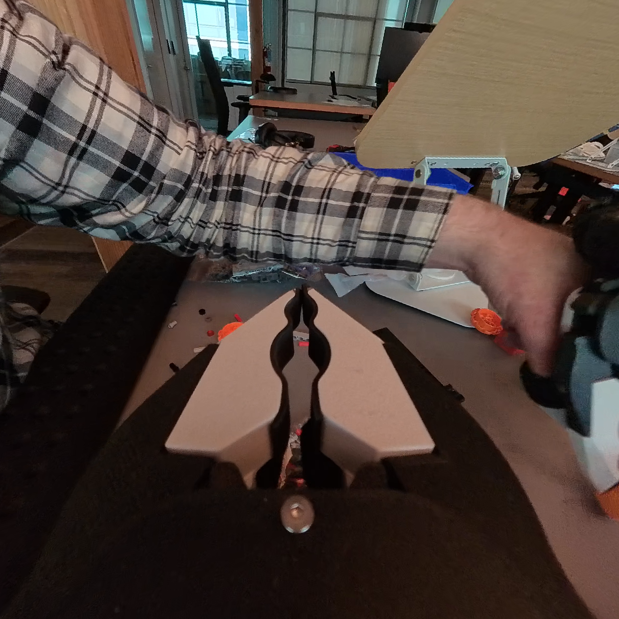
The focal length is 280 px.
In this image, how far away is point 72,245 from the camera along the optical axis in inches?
72.74

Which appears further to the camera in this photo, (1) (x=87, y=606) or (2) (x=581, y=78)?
(2) (x=581, y=78)

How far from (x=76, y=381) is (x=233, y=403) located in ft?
0.81

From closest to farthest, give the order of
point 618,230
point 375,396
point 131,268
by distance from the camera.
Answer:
1. point 375,396
2. point 618,230
3. point 131,268

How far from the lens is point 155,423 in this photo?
6.7 cm

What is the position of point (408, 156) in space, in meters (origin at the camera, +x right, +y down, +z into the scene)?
(0.116, -0.181, 0.348)

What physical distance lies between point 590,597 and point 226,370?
273mm

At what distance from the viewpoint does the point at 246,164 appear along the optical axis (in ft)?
0.93

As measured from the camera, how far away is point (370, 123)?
0.28 m

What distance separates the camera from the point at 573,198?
6.651ft

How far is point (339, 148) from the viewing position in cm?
87.9

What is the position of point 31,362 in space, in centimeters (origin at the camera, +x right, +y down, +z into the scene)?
(-25.4, 4.9, 24.8)

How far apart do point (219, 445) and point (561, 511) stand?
0.930 feet

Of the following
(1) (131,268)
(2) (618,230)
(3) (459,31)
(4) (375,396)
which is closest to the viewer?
(4) (375,396)

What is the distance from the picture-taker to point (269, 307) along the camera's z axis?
115 mm

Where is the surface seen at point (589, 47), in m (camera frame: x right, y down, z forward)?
(0.221, -0.207, 0.239)

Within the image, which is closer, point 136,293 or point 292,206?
point 292,206

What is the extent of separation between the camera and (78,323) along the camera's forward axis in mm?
289

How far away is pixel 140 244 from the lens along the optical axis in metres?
0.43

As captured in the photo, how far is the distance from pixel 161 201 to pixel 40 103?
0.327 ft

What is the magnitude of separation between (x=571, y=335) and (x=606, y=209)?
73 mm

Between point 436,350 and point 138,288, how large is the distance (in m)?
0.36

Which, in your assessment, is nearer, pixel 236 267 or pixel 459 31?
pixel 459 31
